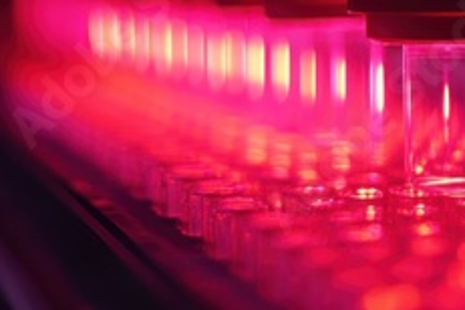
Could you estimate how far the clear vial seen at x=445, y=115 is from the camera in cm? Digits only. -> 38.7
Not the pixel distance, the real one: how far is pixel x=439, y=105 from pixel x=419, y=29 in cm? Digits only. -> 3.5
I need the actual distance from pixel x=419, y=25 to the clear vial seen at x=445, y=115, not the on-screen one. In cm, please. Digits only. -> 3.7
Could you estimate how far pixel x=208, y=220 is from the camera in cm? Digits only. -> 35.0
